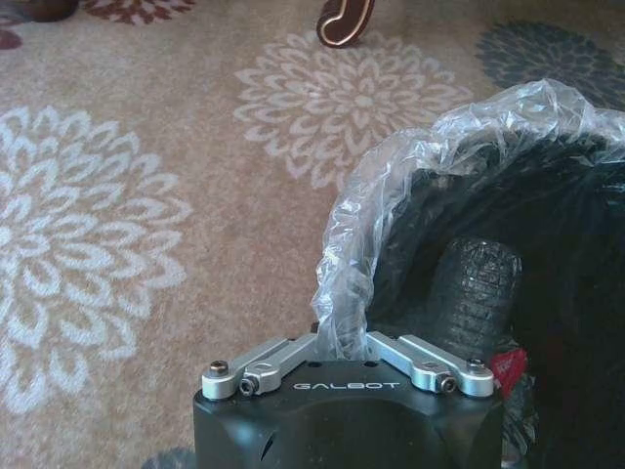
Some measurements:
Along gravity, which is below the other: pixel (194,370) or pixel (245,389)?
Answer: Of pixel (194,370) and pixel (245,389), pixel (194,370) is lower.
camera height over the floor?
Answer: The lens's height over the floor is 18.3 in.
